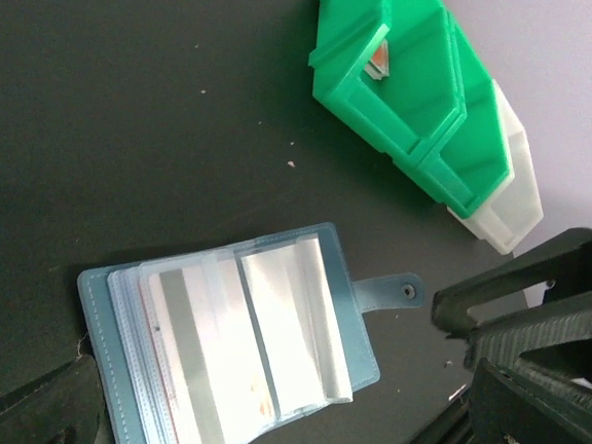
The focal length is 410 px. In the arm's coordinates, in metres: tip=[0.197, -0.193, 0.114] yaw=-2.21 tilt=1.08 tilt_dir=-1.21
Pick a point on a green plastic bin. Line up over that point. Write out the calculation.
Green plastic bin: at (418, 115)
Spot straight below the gripper: (108, 392)
Gap right in the image ≈ 0.227 m
Gap up in the image ≈ 0.249 m
Image right, in the arm's axes = (cos(yaw), sin(yaw)) = (cos(-2.21), sin(-2.21)) = (-0.597, -0.803)
Image up, in the arm's axes = (-sin(yaw), cos(yaw)) = (0.803, -0.597)
Move = gap right × image right + gap up × image up = 0.227 × (-0.597, -0.803) + 0.249 × (0.803, -0.597) = (0.064, -0.331) m
Goal = tip + move = (0.197, -0.193) + (0.064, -0.331) = (0.261, -0.524) m
Distance to move = √(0.064² + (-0.331)²) = 0.337 m
Already lined up (within 0.02 m)? 0.337 ≥ 0.02, so no
